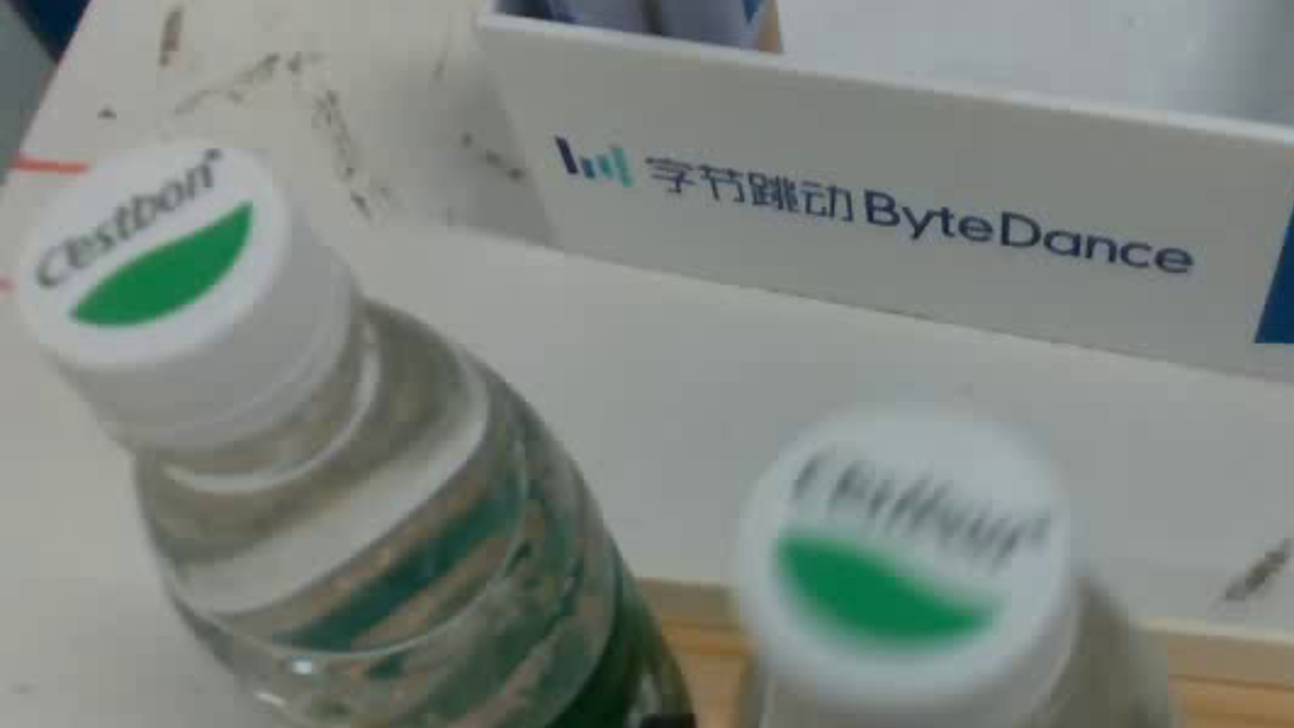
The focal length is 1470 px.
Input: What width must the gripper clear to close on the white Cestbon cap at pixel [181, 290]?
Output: Approximately 2.9 centimetres.
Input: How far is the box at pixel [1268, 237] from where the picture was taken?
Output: Close to 31.2 centimetres.
